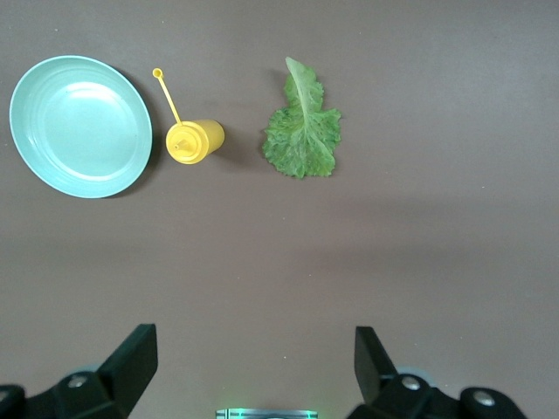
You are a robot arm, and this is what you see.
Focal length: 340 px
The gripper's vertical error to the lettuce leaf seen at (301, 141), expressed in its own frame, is 5in up.
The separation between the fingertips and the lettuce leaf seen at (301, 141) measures 15in.
